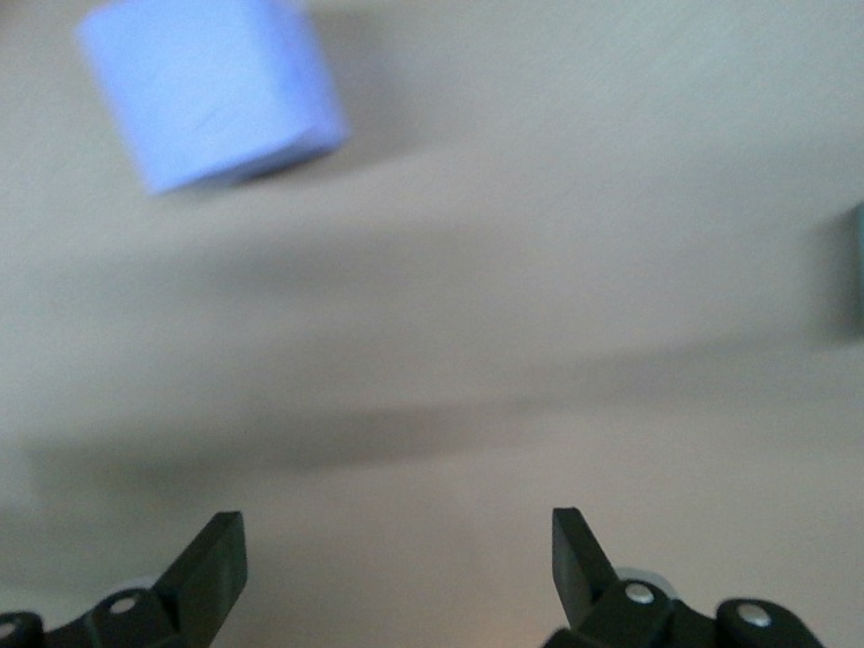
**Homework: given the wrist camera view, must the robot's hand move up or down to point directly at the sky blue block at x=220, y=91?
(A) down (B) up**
(B) up

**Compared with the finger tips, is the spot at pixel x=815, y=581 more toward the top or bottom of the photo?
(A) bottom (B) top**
(A) bottom

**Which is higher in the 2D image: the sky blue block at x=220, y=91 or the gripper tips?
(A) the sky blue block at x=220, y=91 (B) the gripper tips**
(A) the sky blue block at x=220, y=91

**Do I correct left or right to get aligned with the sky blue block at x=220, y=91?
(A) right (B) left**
(B) left

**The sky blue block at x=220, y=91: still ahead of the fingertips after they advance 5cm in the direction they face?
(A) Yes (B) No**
(B) No

